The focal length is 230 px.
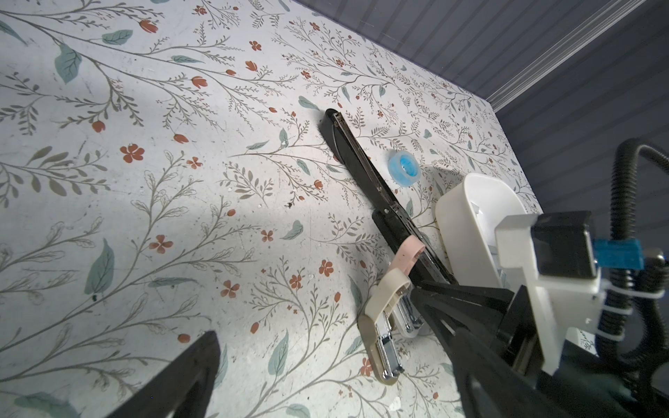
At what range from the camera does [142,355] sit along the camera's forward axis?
6.18 inches

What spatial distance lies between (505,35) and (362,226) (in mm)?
647

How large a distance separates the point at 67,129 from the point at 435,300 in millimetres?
333

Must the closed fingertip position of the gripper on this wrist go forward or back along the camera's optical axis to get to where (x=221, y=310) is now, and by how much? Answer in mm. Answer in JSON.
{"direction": "forward", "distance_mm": 94}

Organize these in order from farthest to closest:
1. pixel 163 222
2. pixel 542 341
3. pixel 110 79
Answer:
pixel 110 79 → pixel 163 222 → pixel 542 341

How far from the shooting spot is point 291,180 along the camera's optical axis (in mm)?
267

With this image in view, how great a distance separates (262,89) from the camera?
297 mm

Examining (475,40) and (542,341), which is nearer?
(542,341)

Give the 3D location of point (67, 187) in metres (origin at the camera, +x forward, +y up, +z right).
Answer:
(0.170, 0.015, -0.195)

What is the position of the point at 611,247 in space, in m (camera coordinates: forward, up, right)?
(0.133, -0.021, 0.157)

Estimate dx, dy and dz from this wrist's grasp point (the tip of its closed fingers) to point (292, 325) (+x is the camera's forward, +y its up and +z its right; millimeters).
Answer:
(115, -47, -37)

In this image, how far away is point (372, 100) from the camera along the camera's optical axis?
1.350 feet

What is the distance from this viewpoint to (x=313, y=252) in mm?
247

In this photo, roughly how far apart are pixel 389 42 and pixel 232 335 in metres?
0.628

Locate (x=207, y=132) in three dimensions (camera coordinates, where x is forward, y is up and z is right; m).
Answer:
(0.239, 0.073, -0.130)

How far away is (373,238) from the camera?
11.58 inches

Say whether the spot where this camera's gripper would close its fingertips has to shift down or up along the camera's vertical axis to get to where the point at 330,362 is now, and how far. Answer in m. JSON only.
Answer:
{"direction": "down", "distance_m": 0.080}

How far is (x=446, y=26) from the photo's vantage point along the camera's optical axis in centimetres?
54.2

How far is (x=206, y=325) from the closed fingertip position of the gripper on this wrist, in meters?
0.134

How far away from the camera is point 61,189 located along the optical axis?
0.168 meters

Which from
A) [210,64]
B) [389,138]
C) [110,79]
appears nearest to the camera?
[110,79]

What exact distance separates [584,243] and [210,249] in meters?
0.255

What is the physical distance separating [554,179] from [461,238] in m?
0.551

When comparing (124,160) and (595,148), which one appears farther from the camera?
(595,148)

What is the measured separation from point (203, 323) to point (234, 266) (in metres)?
0.045

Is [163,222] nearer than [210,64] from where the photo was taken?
Yes

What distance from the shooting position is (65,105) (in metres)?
0.188
